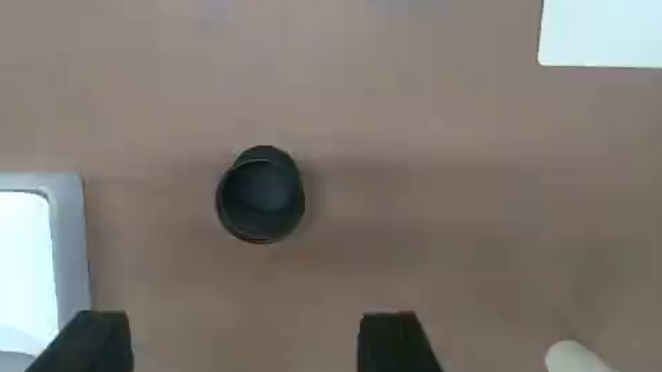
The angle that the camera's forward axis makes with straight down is 15 deg.
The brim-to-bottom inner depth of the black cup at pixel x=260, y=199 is 9.1 centimeters.
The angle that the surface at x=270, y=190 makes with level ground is 3 deg.
